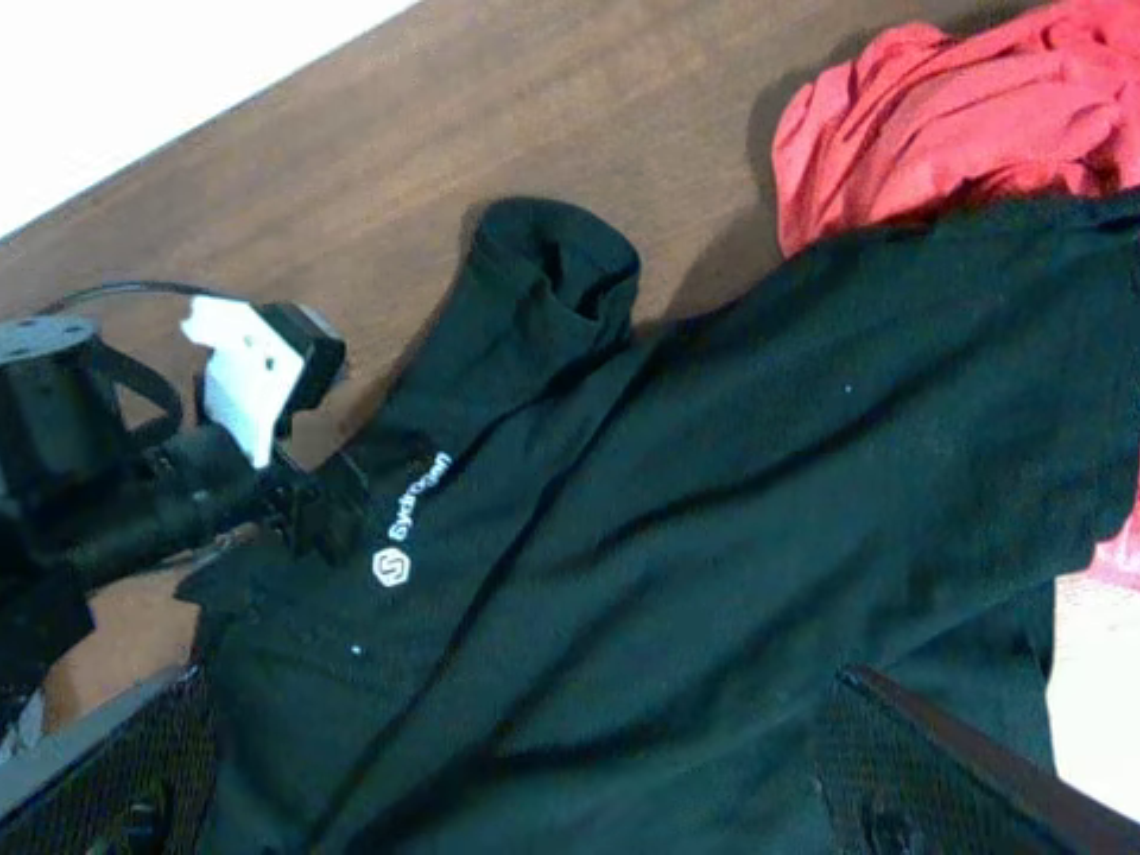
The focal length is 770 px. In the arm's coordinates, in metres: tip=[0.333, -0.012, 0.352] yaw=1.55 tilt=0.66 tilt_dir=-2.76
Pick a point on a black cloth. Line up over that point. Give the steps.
Black cloth: pixel (761, 497)
Where the gripper would land: (696, 591)
Error right in the picture: about 0.036 m
Error up in the picture: about 0.049 m
Picture right, in the arm's axes = (cos(yaw), sin(yaw)) = (cos(1.55), sin(1.55)) = (0.021, 1.000)
Picture up, in the arm's axes = (-sin(yaw), cos(yaw)) = (-1.000, 0.021)
Move = error right * picture right + error up * picture up = 0.036 * (0.021, 1.000) + 0.049 * (-1.000, 0.021) = (-0.048, 0.037) m
Goal = tip + move = (0.333, -0.012) + (-0.048, 0.037) = (0.285, 0.025) m
Length of the move = sqrt((-0.048)^2 + 0.037^2) = 0.061 m
Already lined up (within 0.02 m)? 0.061 >= 0.02, so no
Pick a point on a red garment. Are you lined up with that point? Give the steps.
Red garment: pixel (1107, 96)
Where the gripper would land: (696, 591)
Error right in the picture: about 0.206 m
Error up in the picture: about 0.238 m
Picture right, in the arm's axes = (cos(yaw), sin(yaw)) = (cos(1.55), sin(1.55)) = (0.021, 1.000)
Picture up, in the arm's axes = (-sin(yaw), cos(yaw)) = (-1.000, 0.021)
Move = error right * picture right + error up * picture up = 0.206 * (0.021, 1.000) + 0.238 * (-1.000, 0.021) = (-0.234, 0.211) m
Goal = tip + move = (0.333, -0.012) + (-0.234, 0.211) = (0.099, 0.199) m
Length of the move = sqrt((-0.234)^2 + 0.211^2) = 0.315 m
Lined up (within 0.02 m)? 0.315 >= 0.02, so no
